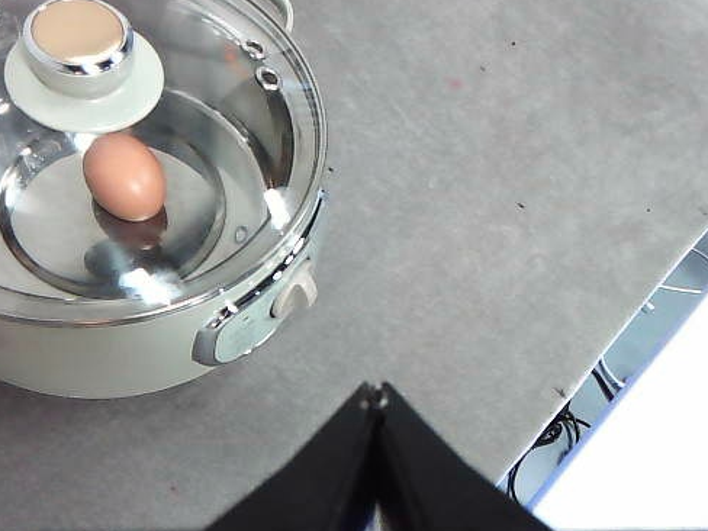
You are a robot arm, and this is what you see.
<question>Which object lies further away from the lens, the small brown-orange oval egg at pixel (125, 176) or the spot at (438, 234)? Use a full sentence.</question>
<answer>Depth comparison of the small brown-orange oval egg at pixel (125, 176) and the spot at (438, 234): the farther is the spot at (438, 234).</answer>
<question>Could you estimate how far the spot at (100, 363) is from the camera? Use a full sentence.</question>
<answer>The spot at (100, 363) has a depth from the camera of 34.0 cm.</answer>
<question>Which object lies further away from the lens, the spot at (15, 183) or the spot at (331, 238)? Use a full sentence.</question>
<answer>Checking the spot at (15, 183) against the spot at (331, 238), the farther from the camera turns out to be the spot at (331, 238).</answer>
<question>depth from camera for the spot at (344, 386)
Use a full sentence.</question>
<answer>The spot at (344, 386) has a depth from the camera of 45.4 cm.</answer>
